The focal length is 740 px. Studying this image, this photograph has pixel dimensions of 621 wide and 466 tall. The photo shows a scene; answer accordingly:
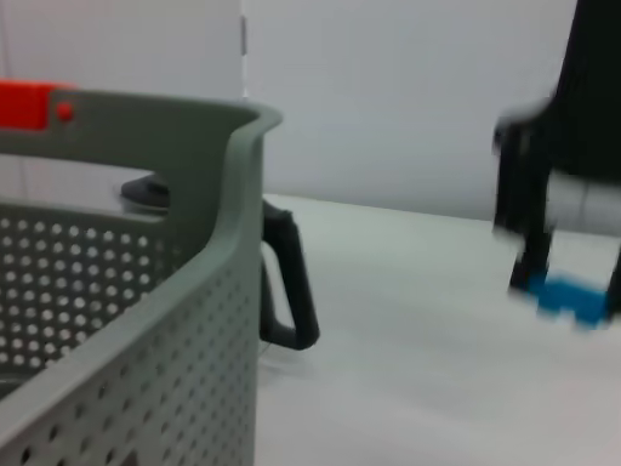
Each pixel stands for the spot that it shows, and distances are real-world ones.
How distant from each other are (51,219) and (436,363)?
0.889ft

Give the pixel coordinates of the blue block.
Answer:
(567, 297)

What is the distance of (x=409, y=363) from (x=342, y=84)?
1.412 feet

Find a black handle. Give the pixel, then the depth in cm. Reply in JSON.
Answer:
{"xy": [289, 282], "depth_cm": 46.8}

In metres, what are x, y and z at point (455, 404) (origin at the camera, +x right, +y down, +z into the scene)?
(0.090, 0.107, 0.460)

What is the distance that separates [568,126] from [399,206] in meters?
0.545

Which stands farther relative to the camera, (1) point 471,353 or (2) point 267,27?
(2) point 267,27

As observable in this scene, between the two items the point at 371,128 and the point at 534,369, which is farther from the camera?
the point at 371,128

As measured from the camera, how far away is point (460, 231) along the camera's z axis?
0.776 meters

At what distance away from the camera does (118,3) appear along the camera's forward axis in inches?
24.63

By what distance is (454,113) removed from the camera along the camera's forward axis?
81.9cm

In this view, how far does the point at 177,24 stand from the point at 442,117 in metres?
0.303

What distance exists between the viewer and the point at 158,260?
377mm

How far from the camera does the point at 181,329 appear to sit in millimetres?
239

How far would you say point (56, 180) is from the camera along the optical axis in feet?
1.883

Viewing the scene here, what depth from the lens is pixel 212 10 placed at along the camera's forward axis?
78.9cm

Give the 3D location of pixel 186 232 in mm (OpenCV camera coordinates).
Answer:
(-61, 0, 365)

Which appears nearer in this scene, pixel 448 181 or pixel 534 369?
pixel 534 369

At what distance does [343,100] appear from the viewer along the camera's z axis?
853 millimetres
